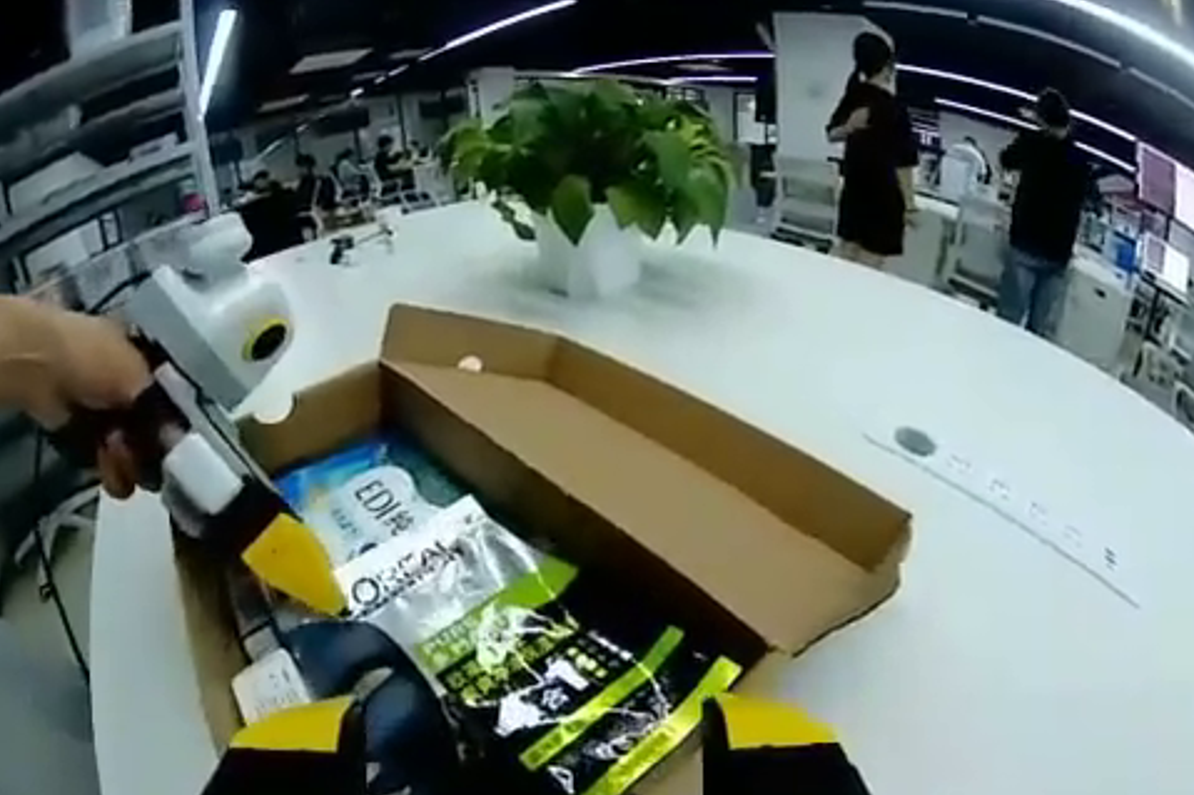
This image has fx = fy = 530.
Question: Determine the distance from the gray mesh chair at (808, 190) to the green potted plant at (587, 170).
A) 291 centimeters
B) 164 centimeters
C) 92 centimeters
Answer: A

